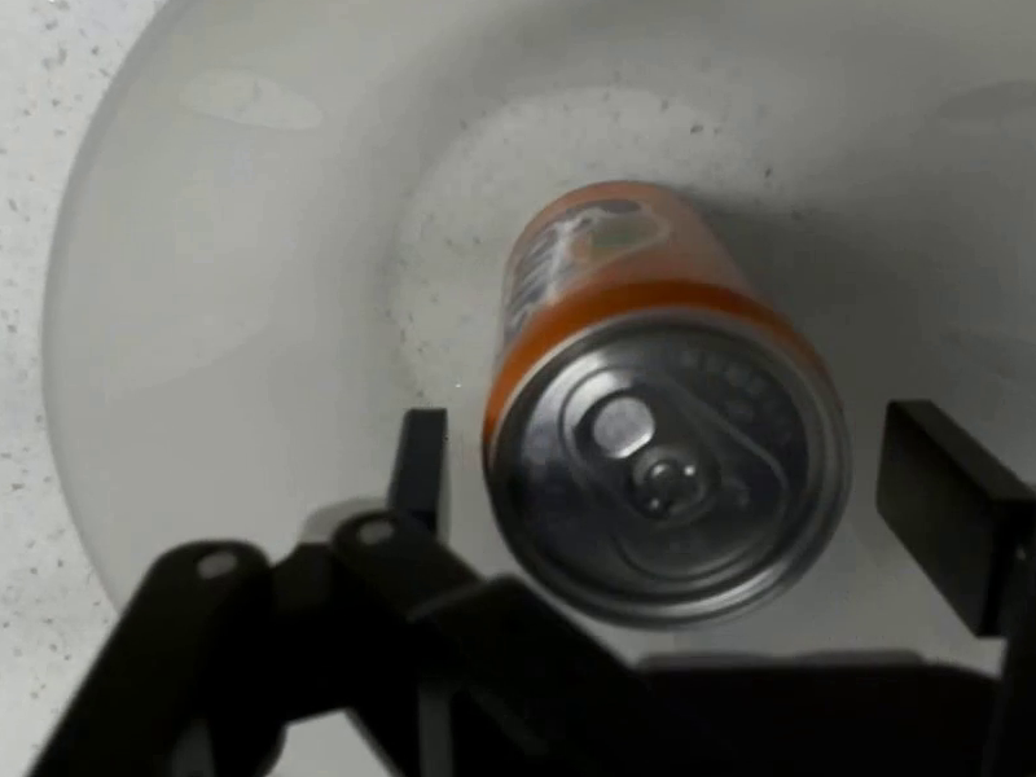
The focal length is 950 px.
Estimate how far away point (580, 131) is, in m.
0.23
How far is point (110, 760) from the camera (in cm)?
8.1
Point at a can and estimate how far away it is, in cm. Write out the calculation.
Pixel: (664, 418)
Edges: (504, 535), (770, 308)
Size in pixels = sqrt((770 - 504)**2 + (535 - 308)**2) = 350 px
Physical size ~ 5.4 cm
Depth = focal length * physical size / size in pixels = 950 * 5.4 / 350 = 14.7 cm
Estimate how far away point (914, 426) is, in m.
0.15
